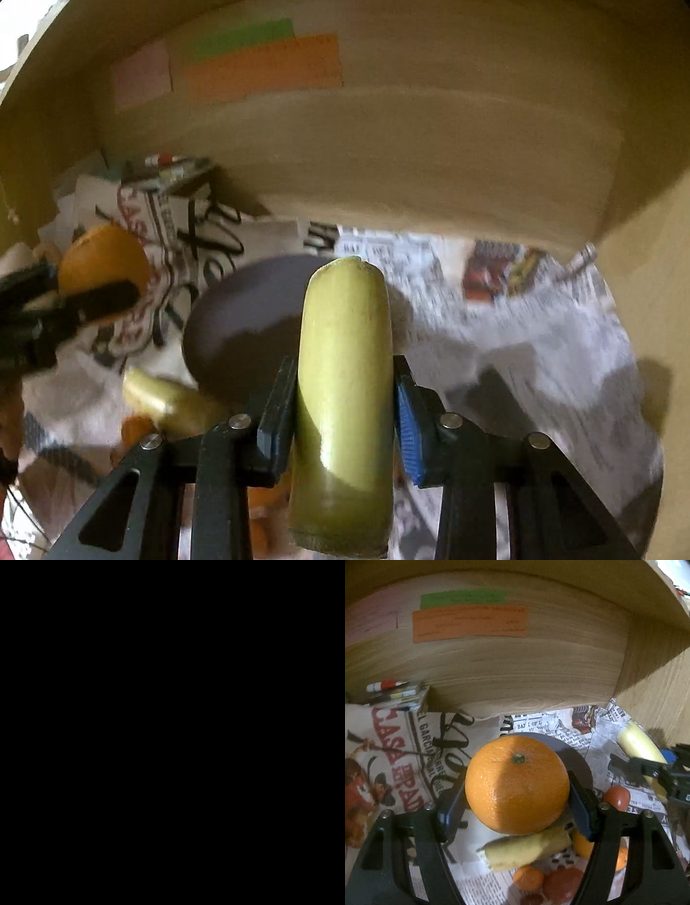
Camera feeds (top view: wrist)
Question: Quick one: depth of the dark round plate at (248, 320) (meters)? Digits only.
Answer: 0.283

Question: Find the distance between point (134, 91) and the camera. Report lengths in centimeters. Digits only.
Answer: 29.9

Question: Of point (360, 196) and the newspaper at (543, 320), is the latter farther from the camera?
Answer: No.

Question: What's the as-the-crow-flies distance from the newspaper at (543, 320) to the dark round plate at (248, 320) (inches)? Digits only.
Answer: 12.3

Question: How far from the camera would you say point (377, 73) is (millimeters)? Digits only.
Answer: 247

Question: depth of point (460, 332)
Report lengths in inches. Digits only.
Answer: 10.7

